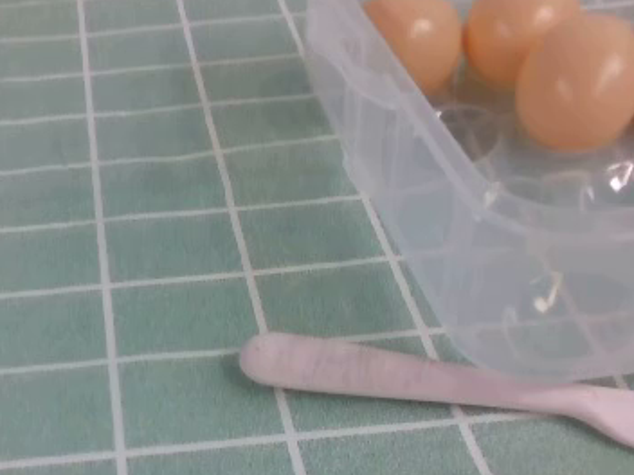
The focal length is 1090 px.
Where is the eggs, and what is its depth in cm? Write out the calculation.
Location: (582, 83)
Opposite edges: (567, 152), (594, 15)
Apparent size = sqrt((594 - 567)^2 + (152 - 15)^2) = 140 px
Physical size ≈ 4.8 cm
Distance from the camera = focal length * physical size / apparent size = 1090 * 4.8 / 140 = 37.4 cm
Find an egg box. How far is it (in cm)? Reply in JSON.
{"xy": [480, 295], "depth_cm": 29.5}
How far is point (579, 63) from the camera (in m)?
0.379
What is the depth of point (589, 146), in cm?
38.8
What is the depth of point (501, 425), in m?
0.305
